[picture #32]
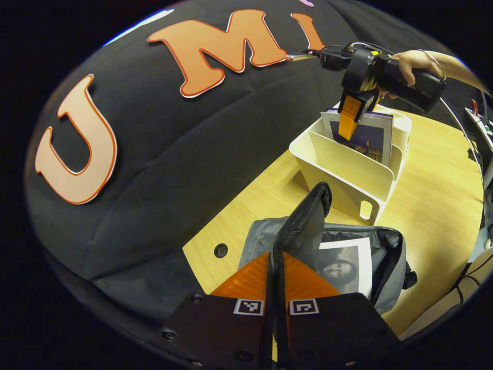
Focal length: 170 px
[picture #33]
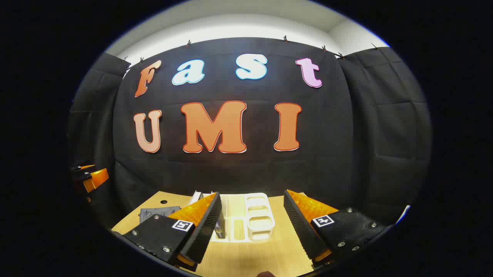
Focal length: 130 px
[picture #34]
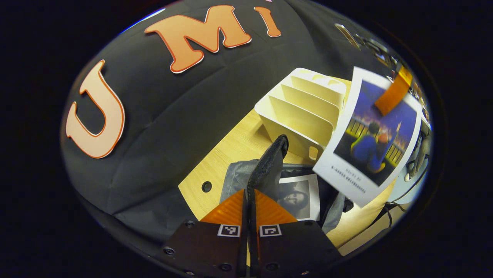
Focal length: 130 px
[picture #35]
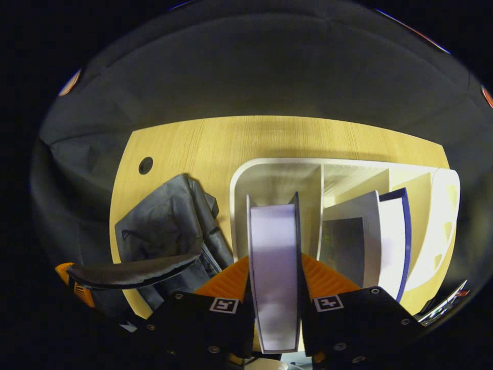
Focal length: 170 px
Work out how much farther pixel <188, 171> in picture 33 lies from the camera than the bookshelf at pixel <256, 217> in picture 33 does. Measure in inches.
about 10.8 inches
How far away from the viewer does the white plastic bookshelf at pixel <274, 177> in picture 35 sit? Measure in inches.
about 7.4 inches
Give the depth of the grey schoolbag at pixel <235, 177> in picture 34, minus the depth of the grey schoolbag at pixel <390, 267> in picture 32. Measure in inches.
9.0 inches
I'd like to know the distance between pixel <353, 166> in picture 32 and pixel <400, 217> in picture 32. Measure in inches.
about 7.9 inches
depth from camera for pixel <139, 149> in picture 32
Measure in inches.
about 12.3 inches
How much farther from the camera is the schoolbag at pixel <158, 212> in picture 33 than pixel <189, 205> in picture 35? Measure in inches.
4.8 inches
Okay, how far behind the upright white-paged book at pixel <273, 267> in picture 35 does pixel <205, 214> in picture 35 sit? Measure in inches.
about 8.2 inches
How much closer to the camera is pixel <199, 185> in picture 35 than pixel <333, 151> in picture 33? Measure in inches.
12.4 inches
